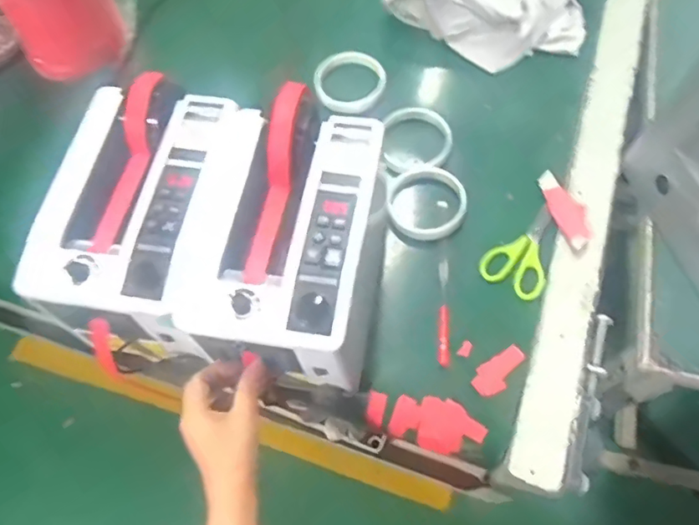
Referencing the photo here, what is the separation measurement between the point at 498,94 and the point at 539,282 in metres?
0.245

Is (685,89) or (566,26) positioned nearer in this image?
(685,89)

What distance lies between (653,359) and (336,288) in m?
0.334

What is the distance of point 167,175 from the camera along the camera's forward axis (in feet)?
1.517

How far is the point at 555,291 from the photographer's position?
55.0 cm

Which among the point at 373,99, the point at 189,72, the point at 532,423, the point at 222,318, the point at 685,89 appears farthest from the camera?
the point at 189,72

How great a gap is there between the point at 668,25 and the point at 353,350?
661 mm

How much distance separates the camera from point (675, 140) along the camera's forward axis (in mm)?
575

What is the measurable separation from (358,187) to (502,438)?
0.261 metres

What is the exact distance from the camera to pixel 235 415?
16.70 inches

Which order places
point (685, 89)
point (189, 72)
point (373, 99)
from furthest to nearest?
point (189, 72), point (373, 99), point (685, 89)

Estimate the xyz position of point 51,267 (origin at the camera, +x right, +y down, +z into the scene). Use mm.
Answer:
(-233, 4, 428)

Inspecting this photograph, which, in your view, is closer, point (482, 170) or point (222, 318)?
point (222, 318)

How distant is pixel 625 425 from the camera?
109.4 centimetres

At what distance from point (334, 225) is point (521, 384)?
0.236m

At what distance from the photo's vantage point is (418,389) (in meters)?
0.514

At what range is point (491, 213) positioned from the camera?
1.939 ft

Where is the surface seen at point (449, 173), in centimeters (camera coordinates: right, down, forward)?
(10.8, -9.6, 58.9)

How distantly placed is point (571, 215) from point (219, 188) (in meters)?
0.359

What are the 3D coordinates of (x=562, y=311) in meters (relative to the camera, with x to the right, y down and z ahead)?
(0.209, 0.048, 0.537)

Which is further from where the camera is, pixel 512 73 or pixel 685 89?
pixel 512 73

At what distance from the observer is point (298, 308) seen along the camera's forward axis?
40.4 centimetres

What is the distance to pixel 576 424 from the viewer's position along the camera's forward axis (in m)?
0.491
